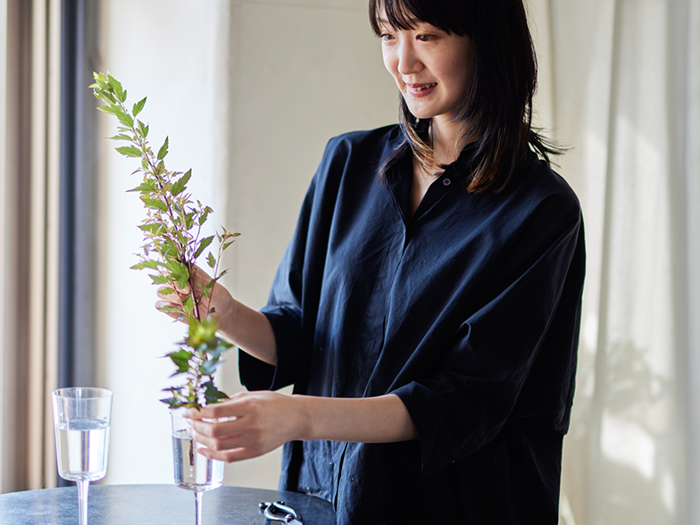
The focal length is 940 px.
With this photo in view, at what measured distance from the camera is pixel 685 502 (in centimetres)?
171

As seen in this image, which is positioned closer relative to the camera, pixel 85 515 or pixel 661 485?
pixel 85 515

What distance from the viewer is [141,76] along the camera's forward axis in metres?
2.11

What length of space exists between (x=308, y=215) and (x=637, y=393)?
0.75 m

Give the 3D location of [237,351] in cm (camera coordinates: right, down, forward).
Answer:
(-21, 17, 179)

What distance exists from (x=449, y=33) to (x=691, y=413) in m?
0.85

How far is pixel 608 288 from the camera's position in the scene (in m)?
1.87

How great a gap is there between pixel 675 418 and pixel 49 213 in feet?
5.13

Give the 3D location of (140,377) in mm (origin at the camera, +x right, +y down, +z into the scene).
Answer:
(-475, 260, 2141)

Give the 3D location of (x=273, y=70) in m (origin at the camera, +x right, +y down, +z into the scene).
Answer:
(-0.15, -0.38, 1.88)

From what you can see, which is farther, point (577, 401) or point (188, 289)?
point (577, 401)

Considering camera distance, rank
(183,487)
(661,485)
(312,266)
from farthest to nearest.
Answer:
(661,485) → (312,266) → (183,487)

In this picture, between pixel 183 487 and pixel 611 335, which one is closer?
pixel 183 487

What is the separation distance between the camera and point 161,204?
110 centimetres

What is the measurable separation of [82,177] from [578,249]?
1390 millimetres

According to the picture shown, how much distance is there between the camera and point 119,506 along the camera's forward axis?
1274 mm

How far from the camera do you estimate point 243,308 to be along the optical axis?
1394 mm

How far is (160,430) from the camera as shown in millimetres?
2047

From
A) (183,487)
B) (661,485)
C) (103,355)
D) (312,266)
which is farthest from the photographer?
(103,355)

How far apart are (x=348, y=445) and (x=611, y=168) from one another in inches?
34.0

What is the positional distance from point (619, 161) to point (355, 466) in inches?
35.9

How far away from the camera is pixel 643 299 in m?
1.78

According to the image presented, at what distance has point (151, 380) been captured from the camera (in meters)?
2.09
